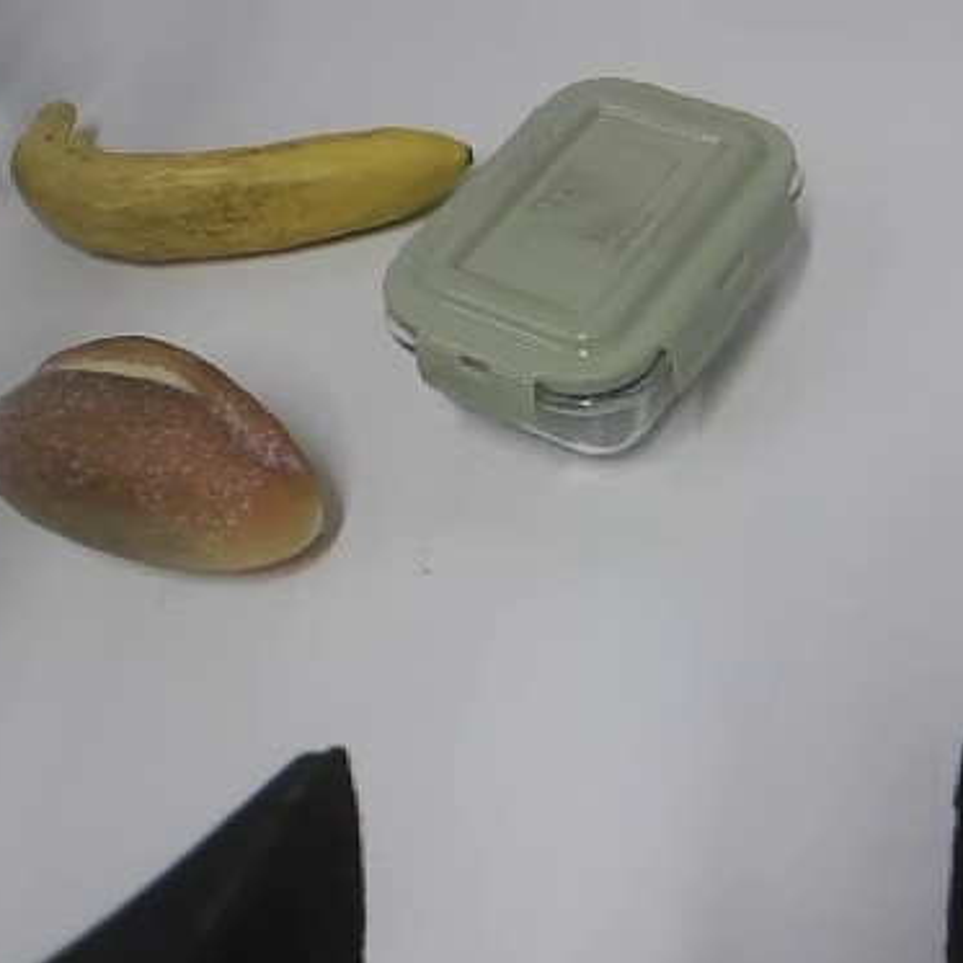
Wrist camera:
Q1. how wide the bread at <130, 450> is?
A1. ~6.5 cm

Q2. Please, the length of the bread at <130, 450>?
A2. ~9.7 cm

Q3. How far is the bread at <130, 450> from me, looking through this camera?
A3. ~37.0 cm

